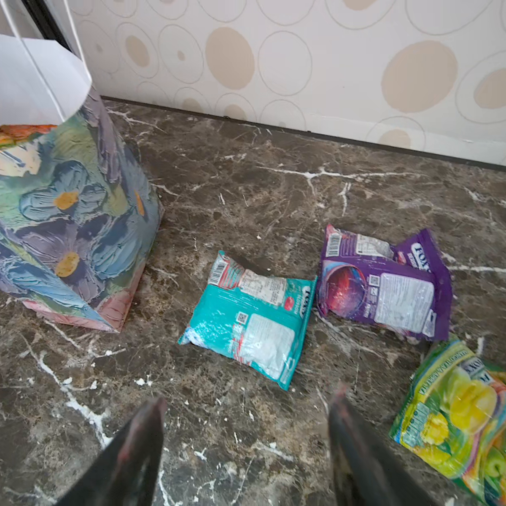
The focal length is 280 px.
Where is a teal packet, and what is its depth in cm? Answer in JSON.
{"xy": [251, 311], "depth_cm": 35.1}
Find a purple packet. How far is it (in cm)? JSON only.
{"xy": [375, 290], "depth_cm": 34.2}
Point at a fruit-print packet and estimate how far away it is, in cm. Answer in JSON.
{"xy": [493, 431], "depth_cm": 27.5}
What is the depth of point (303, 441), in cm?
31.2
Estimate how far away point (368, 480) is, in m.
0.064
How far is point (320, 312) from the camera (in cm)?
36.8
